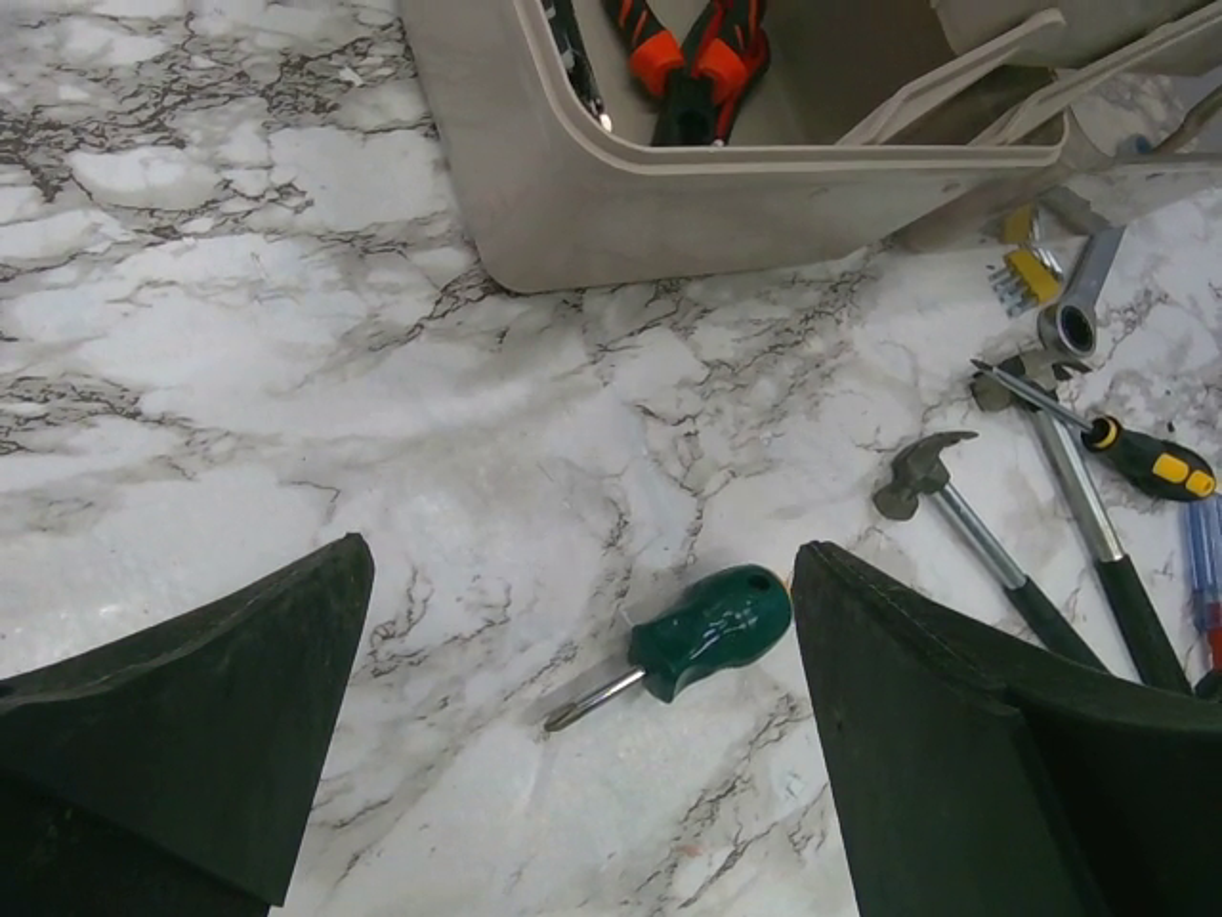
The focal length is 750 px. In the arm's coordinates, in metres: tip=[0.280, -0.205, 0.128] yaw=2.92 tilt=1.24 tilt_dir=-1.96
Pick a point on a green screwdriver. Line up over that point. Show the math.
Green screwdriver: at (707, 627)
Where the gripper would land: (451, 623)
Gap right in the image ≈ 0.081 m
Gap up in the image ≈ 0.000 m
Image right, in the arm's axes = (cos(yaw), sin(yaw)) = (cos(2.92), sin(2.92)) = (-0.976, 0.220)
Image up, in the arm's axes = (-sin(yaw), cos(yaw)) = (-0.220, -0.976)
Move = gap right × image right + gap up × image up = 0.081 × (-0.976, 0.220) + 0.000 × (-0.220, -0.976) = (-0.079, 0.018) m
Target = tip + move = (0.280, -0.205) + (-0.079, 0.018) = (0.201, -0.187) m
Distance to move = √((-0.079)² + 0.018²) = 0.081 m
Already lined up (within 0.02 m)? 0.081 ≥ 0.02, so no
